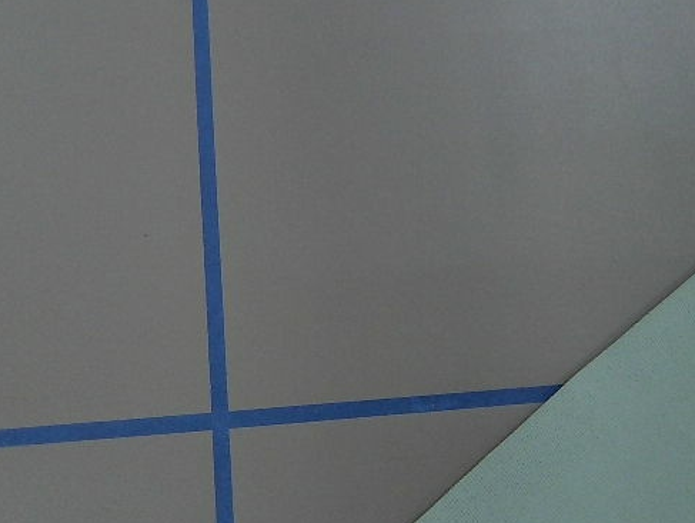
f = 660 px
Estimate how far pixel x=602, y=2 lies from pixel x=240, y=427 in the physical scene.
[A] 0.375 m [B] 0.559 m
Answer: A
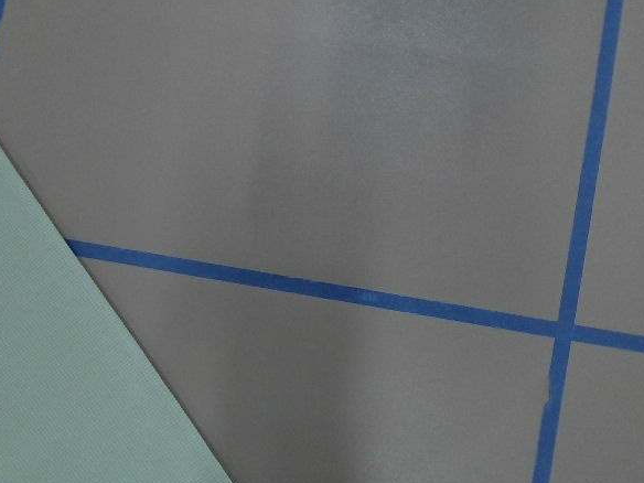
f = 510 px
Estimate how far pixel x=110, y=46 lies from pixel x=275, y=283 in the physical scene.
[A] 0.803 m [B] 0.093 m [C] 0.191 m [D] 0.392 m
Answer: C
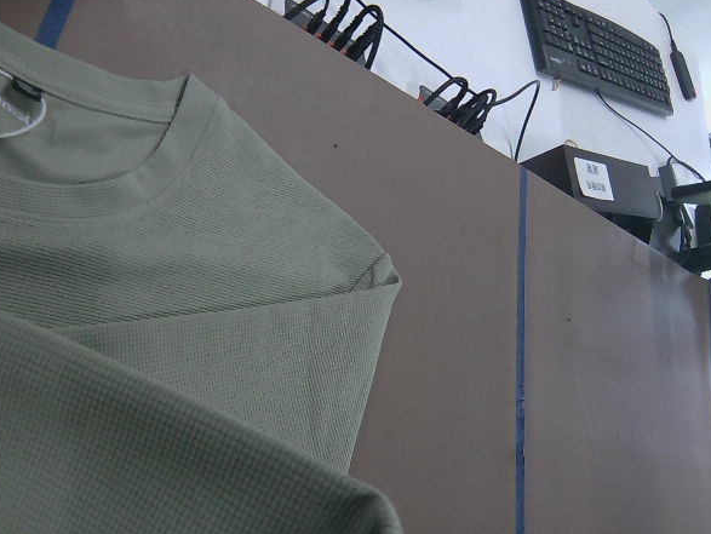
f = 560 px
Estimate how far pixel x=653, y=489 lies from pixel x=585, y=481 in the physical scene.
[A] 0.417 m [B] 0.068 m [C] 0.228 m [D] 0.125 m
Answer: D
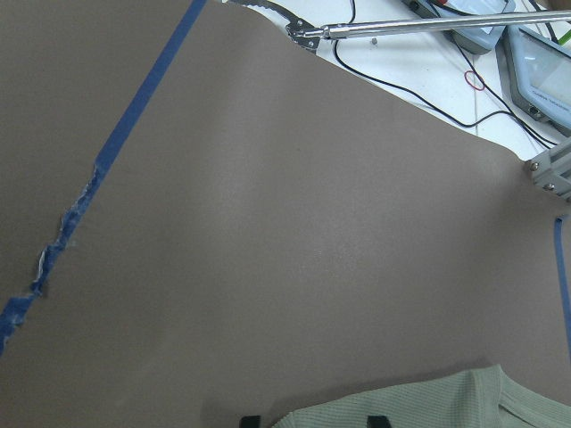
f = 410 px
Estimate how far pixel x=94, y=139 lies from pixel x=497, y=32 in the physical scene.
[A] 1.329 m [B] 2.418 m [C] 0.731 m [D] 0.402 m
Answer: C
